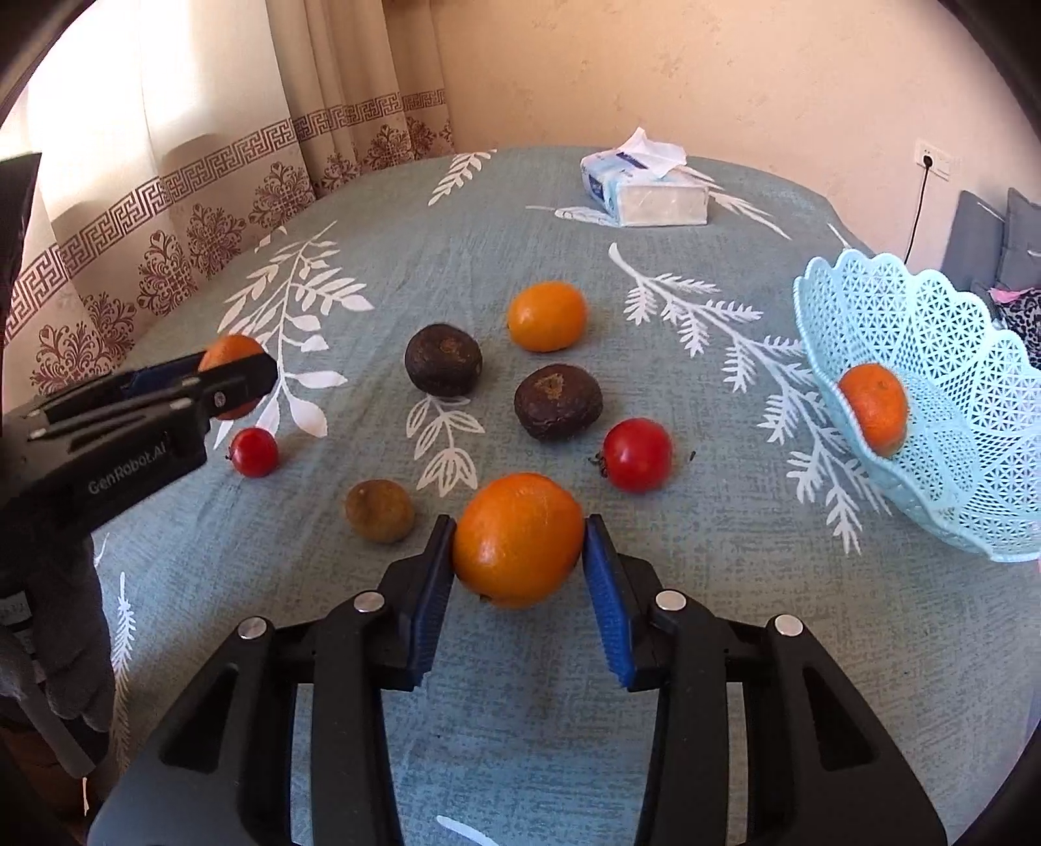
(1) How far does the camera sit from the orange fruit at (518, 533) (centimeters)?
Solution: 10.5 cm
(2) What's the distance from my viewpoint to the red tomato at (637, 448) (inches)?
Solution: 5.7 in
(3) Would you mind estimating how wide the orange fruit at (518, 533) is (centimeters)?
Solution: 3.5 cm
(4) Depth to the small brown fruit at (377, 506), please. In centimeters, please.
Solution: 14.4 cm
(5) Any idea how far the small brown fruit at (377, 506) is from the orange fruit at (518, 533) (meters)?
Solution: 0.066 m
